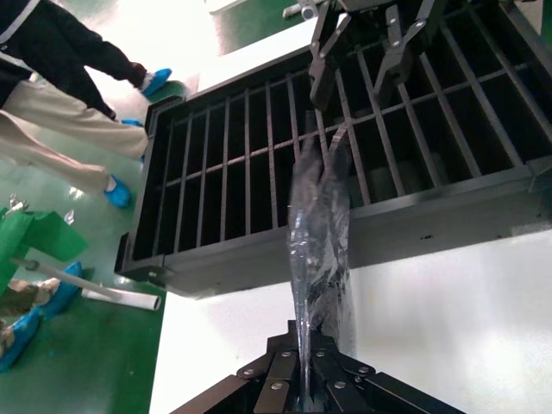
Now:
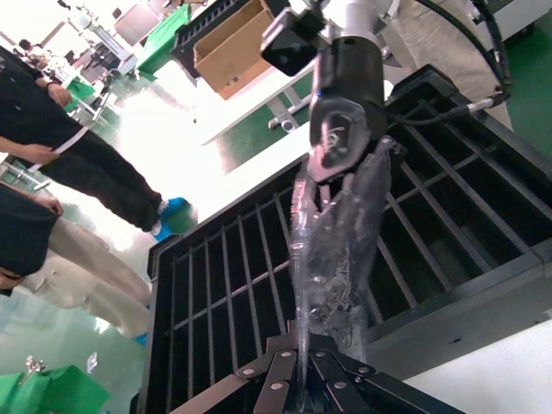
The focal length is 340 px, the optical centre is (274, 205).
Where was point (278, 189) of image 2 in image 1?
[292, 69]
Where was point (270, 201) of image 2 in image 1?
[281, 80]
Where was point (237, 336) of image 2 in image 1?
[228, 200]
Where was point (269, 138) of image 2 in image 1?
[279, 26]
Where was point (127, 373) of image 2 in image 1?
[102, 234]
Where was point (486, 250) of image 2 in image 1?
[479, 166]
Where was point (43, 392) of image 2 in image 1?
[26, 229]
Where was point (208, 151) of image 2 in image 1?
[211, 28]
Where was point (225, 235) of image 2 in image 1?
[229, 106]
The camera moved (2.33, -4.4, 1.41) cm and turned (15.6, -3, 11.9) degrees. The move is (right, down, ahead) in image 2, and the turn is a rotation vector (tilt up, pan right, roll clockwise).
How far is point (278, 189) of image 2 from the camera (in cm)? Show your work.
In image 1: (292, 69)
Lens distortion: small
Corrected for the turn = (292, 69) rotated by (-15.6, 3, -11.9) degrees = (291, 165)
Disparity in y = 165 - 189 = -24 px
Pixels from centre = 165 - 205 = -40 px
Depth = (focal length * move down - pixels from centre * move ahead) / disparity = (340 * (-4.4) - (-40) * 1.41) / (-24) = (-1496 - (-56.4)) / (-24) = -1439.6 / (-24) = 60.0 cm
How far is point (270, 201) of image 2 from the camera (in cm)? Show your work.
In image 1: (281, 80)
Lens distortion: small
Corrected for the turn = (281, 80) rotated by (-15.6, 3, -11.9) degrees = (283, 176)
Disparity in y = 176 - 201 = -25 px
Pixels from centre = 176 - 205 = -29 px
Depth = (focal length * move down - pixels from centre * move ahead) / disparity = (340 * (-4.4) - (-29) * 1.41) / (-25) = (-1496 - (-40.89)) / (-25) = -1455.11 / (-25) = 58.2 cm
